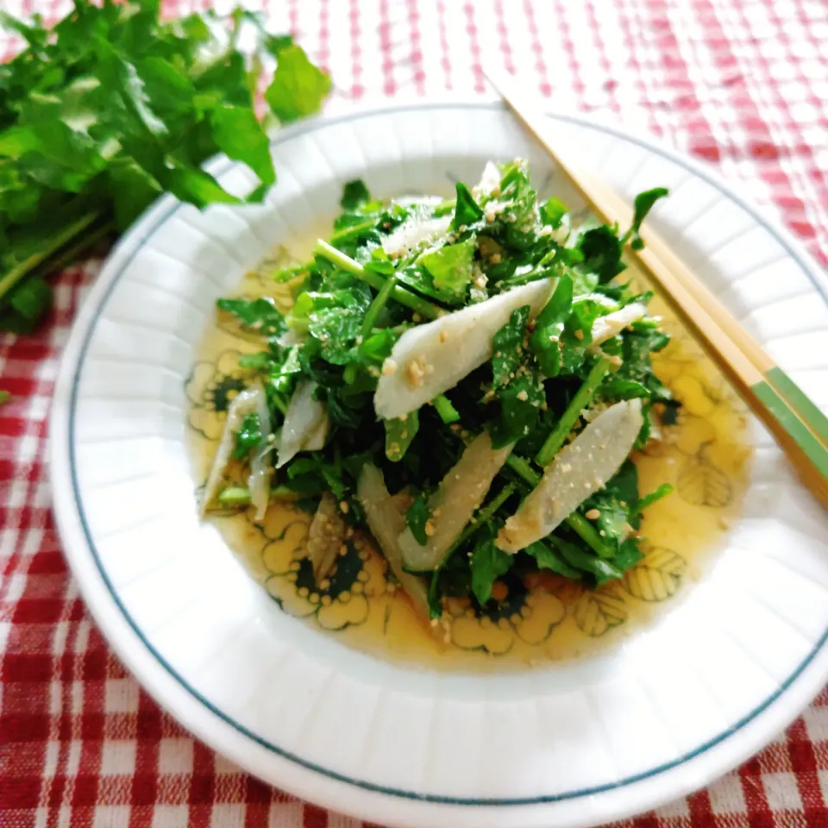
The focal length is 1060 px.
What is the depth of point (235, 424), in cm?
29.3
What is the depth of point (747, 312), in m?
0.301
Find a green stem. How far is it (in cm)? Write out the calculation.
Location: (377, 280)
Edge pixels: (315, 246), (441, 315)
Size in pixels = √((441 - 315)² + (315 - 246)²) = 144 px
Actual size ≈ 3.7 cm
Distance from the camera = focal length · actual size / size in pixels = 1060 · 3.7 / 144 = 27.2 cm
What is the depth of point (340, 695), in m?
0.245
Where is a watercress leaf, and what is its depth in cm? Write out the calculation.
Location: (552, 328)
Edge pixels: (543, 373), (564, 273)
Size in pixels = √((564 - 543)² + (373 - 273)²) = 102 px
Actual size ≈ 2.5 cm
Distance from the camera = focal length · actual size / size in pixels = 1060 · 2.5 / 102 = 26.0 cm
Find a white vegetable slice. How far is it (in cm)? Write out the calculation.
Location: (448, 349)
Edge pixels: (373, 404), (553, 279)
Size in pixels = √((553 - 373)² + (404 - 279)²) = 219 px
Actual size ≈ 5.4 cm
Distance from the camera = focal length · actual size / size in pixels = 1060 · 5.4 / 219 = 26.1 cm
